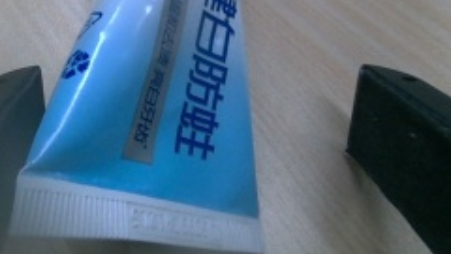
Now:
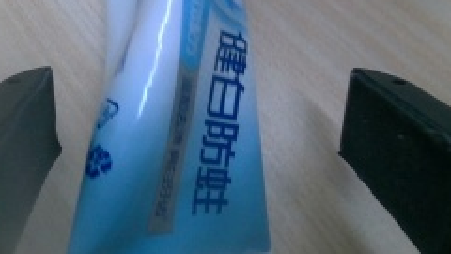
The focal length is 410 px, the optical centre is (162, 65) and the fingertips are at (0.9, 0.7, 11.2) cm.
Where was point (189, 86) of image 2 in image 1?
[177, 8]
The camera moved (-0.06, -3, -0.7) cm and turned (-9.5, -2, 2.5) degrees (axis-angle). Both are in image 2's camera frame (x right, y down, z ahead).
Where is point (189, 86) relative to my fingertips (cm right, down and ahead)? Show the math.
Match in image 1: (177, 8)
Lens distortion: small
With the camera's turn undone = (177, 8) rotated by (9.5, 2, -2.5) degrees = (188, -65)
Shift in y = -65 − 86 = -151 px
Pixels from centre = -65 − 65 = -130 px
Depth = (focal length × move down − pixels from centre × move ahead) / shift = (410 × (-3) − (-130) × (-0.7)) / (-151) = (-1230 − 91) / (-151) = -1321 / (-151) = 8.7 cm
Right of the camera = (x − centre x) × depth / focal length = (189 − 162) × 8.7 / 410 = 0.6 cm
Down from the camera = (y − centre y) × depth / focal length = (86 − 65) × 8.7 / 410 = 0.4 cm
From the fingertips = (right, down, depth) − fingertips = (0.6, 0.4, 8.7) − (0.9, 0.7, 11.2) = (-0.3, -0.3, -2.5) cm
Between the fingers? yes
